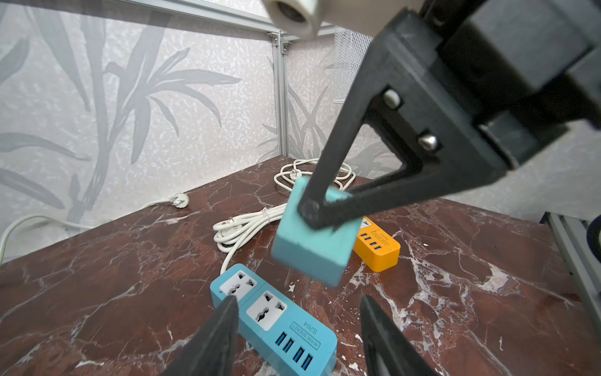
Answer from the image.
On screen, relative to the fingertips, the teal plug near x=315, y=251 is higher.
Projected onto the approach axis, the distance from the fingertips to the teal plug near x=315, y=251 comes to 0.020 meters.
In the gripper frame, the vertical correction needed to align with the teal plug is 0.012 meters up.
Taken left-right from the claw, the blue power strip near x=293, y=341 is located 0.006 meters to the left.
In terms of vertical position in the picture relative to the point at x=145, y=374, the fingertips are further up.
